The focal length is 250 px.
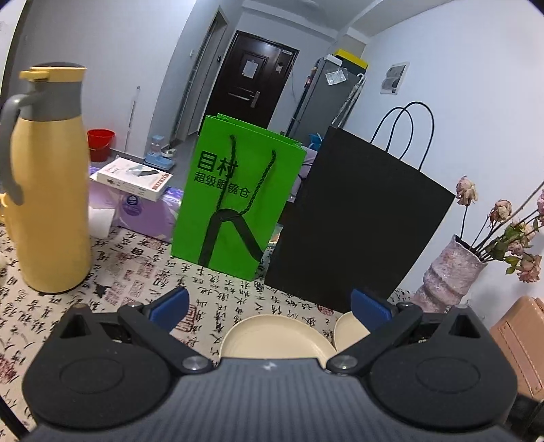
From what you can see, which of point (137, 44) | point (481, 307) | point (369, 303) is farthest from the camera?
point (137, 44)

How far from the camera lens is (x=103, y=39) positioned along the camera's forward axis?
1.784 meters

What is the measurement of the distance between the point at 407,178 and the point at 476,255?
0.344 m

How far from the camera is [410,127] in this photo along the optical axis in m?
1.531

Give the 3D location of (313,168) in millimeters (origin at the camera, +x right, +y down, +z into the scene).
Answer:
(75, -102, 435)

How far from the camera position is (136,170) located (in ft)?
1.530

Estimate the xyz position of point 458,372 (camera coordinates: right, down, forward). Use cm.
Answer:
(4.9, 3.8, 4.4)

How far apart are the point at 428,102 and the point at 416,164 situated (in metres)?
0.495

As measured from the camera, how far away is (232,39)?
3779mm

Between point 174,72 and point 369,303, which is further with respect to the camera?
point 174,72

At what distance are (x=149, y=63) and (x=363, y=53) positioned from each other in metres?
2.830

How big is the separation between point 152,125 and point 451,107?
9.096 feet

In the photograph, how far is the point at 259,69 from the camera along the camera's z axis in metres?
4.115

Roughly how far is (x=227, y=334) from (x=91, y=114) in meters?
3.093

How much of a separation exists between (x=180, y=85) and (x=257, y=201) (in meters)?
3.076

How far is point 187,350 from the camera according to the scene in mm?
64

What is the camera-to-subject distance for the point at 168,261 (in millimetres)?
473

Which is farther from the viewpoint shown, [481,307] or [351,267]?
[481,307]

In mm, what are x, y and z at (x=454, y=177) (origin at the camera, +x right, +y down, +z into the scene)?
(948, -254, 1045)

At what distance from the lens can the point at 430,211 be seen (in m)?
0.414

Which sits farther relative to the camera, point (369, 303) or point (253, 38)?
point (253, 38)

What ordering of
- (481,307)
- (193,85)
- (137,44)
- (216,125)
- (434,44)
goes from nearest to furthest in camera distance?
1. (216,125)
2. (481,307)
3. (434,44)
4. (137,44)
5. (193,85)

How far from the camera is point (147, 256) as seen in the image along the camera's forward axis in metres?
0.458
